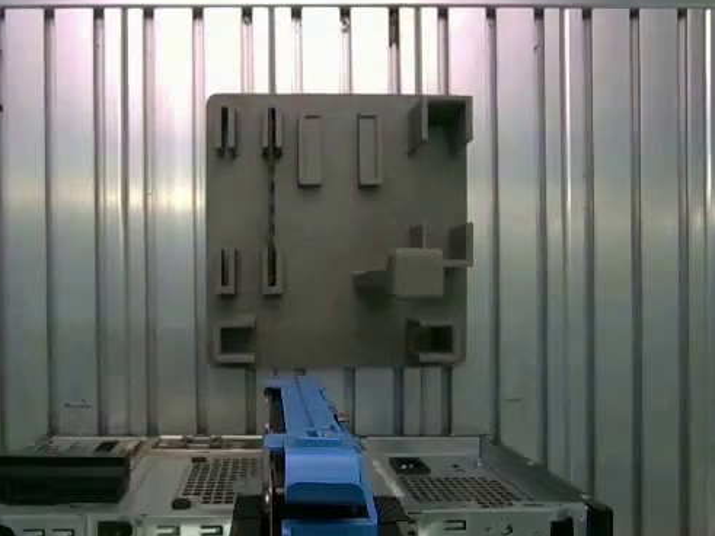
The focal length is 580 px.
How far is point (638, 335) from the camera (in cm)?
47.4
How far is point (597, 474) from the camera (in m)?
0.474
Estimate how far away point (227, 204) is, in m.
0.459
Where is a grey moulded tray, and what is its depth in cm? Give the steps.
Pixel: (340, 235)
Endpoints: (339, 95), (339, 366)
Size in pixels = 366 - 95 = 271 px
Real size ≈ 21.5 cm
Depth = focal length · real size / size in pixels = 580 · 21.5 / 271 = 46.0 cm
